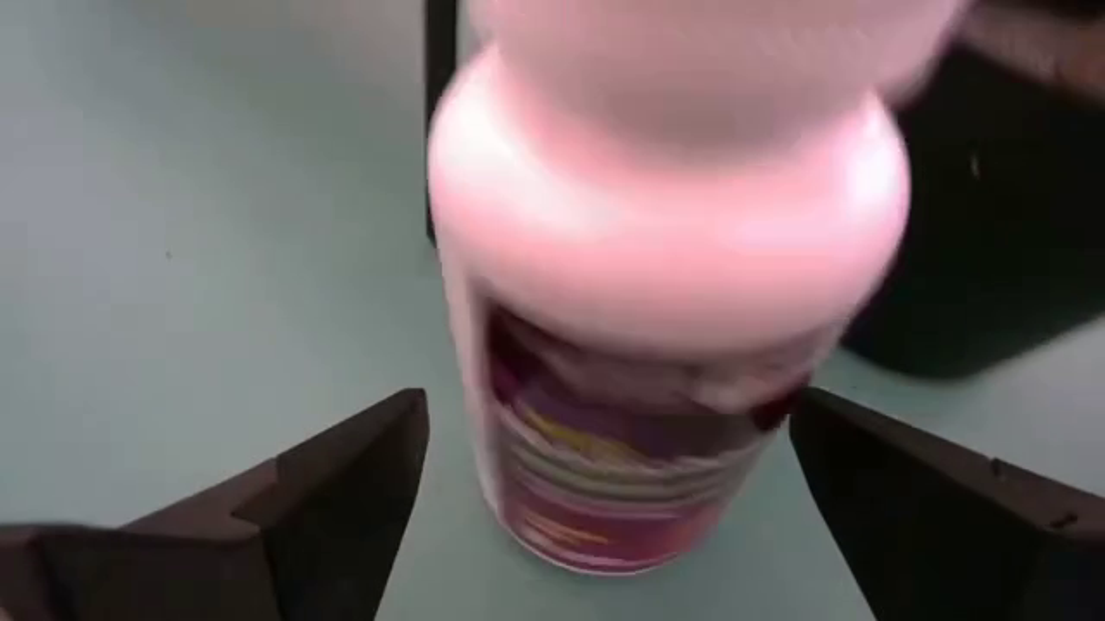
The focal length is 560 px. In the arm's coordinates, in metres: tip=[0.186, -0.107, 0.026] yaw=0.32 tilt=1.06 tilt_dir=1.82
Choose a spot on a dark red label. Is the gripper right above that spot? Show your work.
Dark red label: pixel (605, 411)
Spot straight below the gripper: (573, 499)
Offset right in the picture ≈ -0.008 m, after correcting for the viewing angle (in raw pixels, the point is right of the landing spot)
Offset up in the picture ≈ -0.018 m, after correcting for the viewing angle (in raw pixels, the point is above the landing spot)
Picture right, in the arm's axes = (cos(yaw), sin(yaw)) = (cos(0.32), sin(0.32)) = (0.949, 0.315)
Picture up, in the arm's axes = (-sin(yaw), cos(yaw)) = (-0.315, 0.949)
Move = offset right × picture right + offset up × picture up = -0.008 × (0.949, 0.315) + (-0.018) × (-0.315, 0.949) = (-0.002, -0.020) m
Goal = tip + move = (0.186, -0.107) + (-0.002, -0.020) = (0.184, -0.127) m
Length of the move = √((-0.002)² + (-0.020)²) = 0.02010 m
Lined up (within 0.02 m)? 0.02010 ≥ 0.02, so no
